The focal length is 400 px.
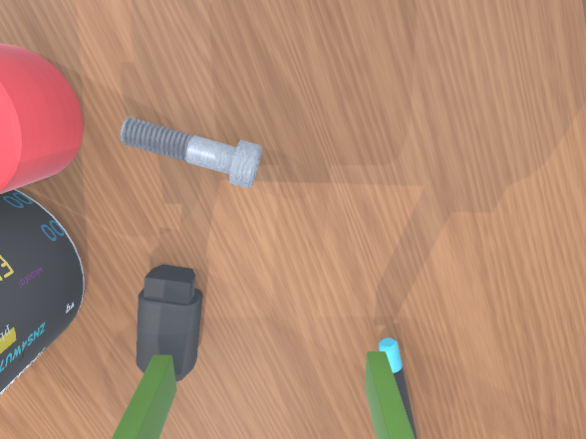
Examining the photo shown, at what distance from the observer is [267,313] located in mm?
167

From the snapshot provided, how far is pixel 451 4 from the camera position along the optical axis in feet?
0.422

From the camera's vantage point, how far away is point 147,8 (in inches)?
5.20

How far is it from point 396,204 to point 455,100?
42 mm

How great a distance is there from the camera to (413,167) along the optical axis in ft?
0.479

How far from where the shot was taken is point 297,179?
0.488ft

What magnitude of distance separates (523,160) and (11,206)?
0.182 meters

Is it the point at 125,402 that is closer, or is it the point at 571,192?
the point at 571,192

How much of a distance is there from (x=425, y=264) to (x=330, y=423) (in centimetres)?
8.9

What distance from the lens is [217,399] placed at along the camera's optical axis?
18.2 centimetres

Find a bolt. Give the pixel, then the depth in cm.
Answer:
(194, 149), 13.4 cm

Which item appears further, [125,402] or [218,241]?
[125,402]

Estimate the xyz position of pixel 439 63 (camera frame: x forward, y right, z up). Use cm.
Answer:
(13.4, 5.0, 5.3)

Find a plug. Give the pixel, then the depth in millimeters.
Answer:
(169, 318), 151 millimeters

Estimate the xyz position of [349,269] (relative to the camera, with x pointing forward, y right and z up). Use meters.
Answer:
(0.160, 0.023, -0.020)

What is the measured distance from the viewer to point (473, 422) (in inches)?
7.19

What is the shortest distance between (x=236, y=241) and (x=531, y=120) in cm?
11.6

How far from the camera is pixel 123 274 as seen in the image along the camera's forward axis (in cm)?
16.3

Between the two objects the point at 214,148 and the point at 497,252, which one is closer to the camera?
the point at 214,148
